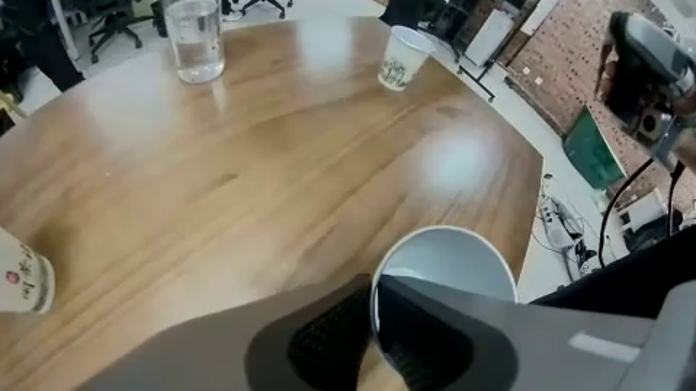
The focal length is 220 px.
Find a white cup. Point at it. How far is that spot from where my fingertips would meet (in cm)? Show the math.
Where the fingertips would meet: pixel (385, 266), depth ≈ 11.0 cm
White cup: pixel (409, 50), depth ≈ 29.8 cm
Forward = object depth - fingertip depth = 29.8 - 11.0 = 18.8 cm
Right of the fingertips ≈ 4.8 cm
Down from the fingertips ≈ -22.4 cm
Total distance = sqrt(forward^2 + right^2 + down^2) = sqrt(18.8^2 + 4.8^2 + (-22.4)^2) = 29.6 cm
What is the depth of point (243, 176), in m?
0.194
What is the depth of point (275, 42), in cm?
33.1
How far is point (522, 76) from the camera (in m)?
2.866
